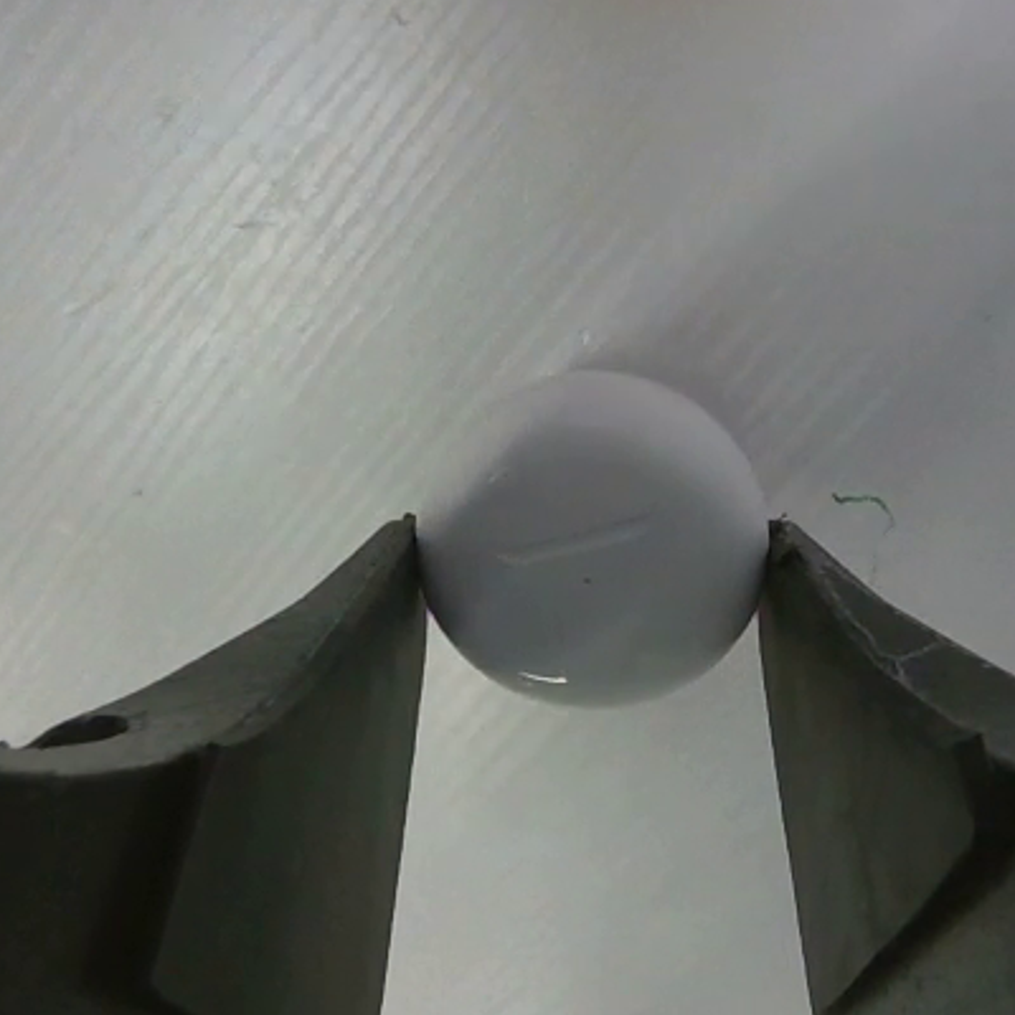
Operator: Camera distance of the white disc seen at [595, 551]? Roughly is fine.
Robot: 13 centimetres
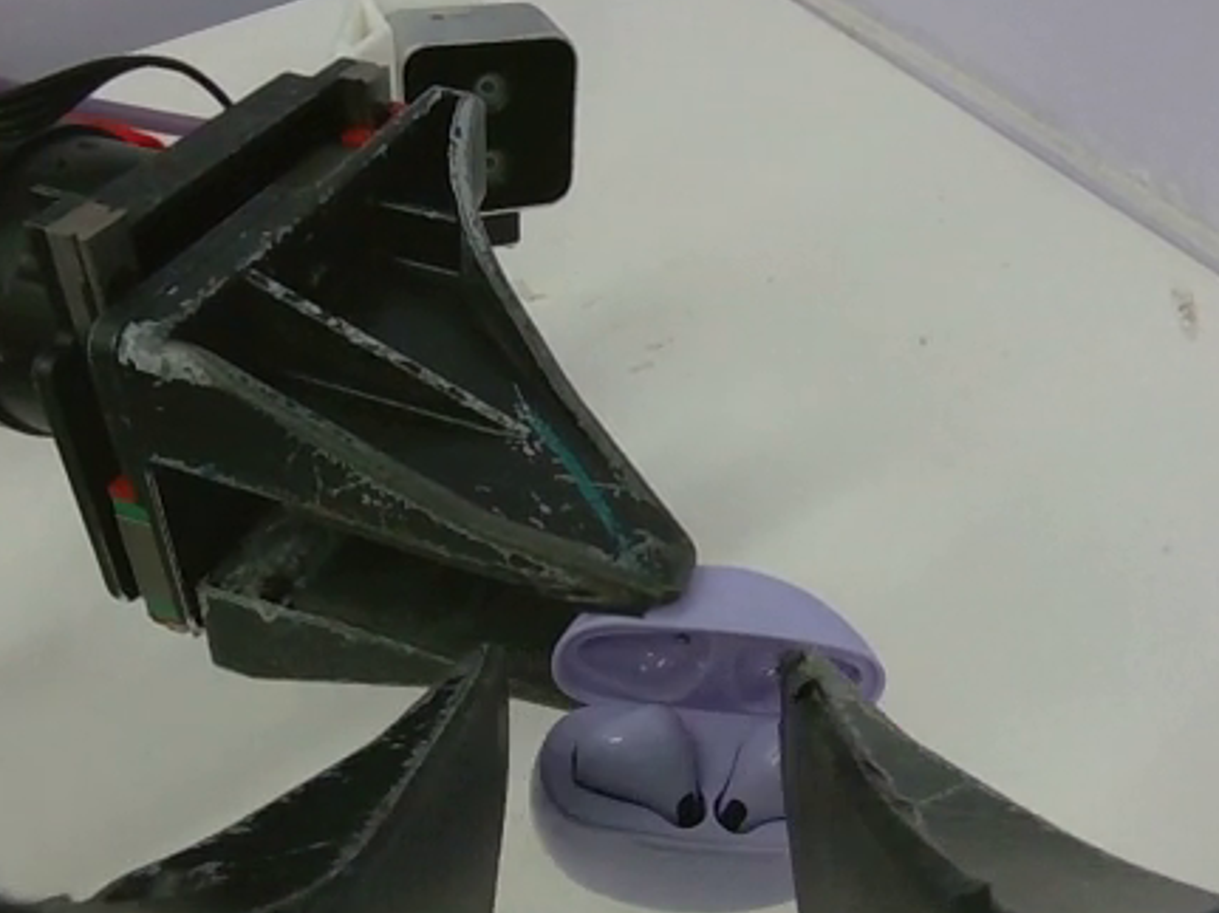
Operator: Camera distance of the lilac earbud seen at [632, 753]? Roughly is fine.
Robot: 15 centimetres
